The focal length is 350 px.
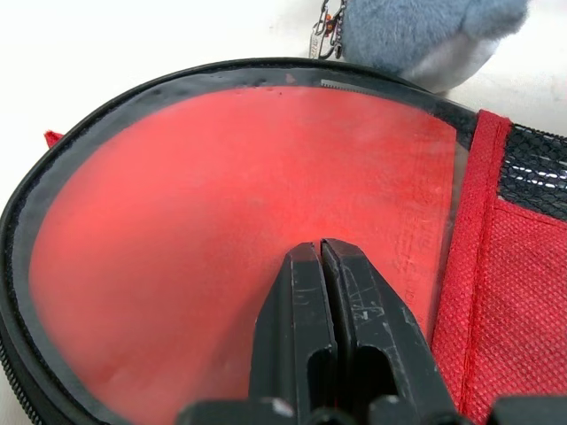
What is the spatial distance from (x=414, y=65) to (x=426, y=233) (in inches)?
3.71

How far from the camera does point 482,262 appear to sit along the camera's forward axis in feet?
0.328

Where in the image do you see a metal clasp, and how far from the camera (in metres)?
(325, 31), 0.192 metres

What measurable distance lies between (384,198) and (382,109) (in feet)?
0.160

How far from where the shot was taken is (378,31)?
6.36 inches

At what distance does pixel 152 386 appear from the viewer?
8.5 cm

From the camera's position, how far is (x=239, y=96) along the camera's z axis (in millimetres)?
161

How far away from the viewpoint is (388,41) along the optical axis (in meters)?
0.162

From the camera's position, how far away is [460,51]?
15.5cm

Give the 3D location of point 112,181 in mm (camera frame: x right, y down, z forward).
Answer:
(-63, -12, 127)

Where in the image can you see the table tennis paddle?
(239, 204)

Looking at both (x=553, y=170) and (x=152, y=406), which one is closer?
(x=152, y=406)

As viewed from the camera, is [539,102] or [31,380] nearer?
[31,380]

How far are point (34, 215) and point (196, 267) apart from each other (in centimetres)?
6.2

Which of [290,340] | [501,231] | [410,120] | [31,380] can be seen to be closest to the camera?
[290,340]

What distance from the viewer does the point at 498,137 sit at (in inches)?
5.06

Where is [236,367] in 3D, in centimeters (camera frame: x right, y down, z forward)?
(-1.2, 3.8, 8.6)

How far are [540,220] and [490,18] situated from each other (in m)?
0.087

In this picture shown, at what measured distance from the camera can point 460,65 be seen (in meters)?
0.161
